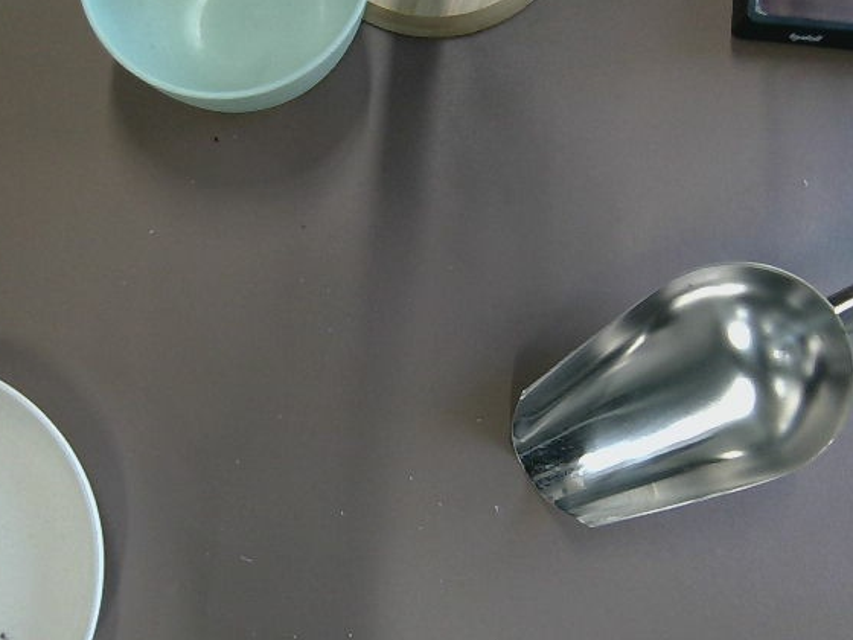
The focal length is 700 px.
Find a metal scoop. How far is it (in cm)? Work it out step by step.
Location: (690, 392)
Endpoints: (511, 436), (849, 343)
Span in pixels = √((849 - 511)² + (436 - 343)²) = 351 px
Actual span ≈ 15.1 cm
Depth = focal length × actual span / span in pixels = 700 × 15.1 / 351 = 30.1 cm
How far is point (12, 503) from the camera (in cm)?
34.6
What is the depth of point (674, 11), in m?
0.37
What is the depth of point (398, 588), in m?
0.34
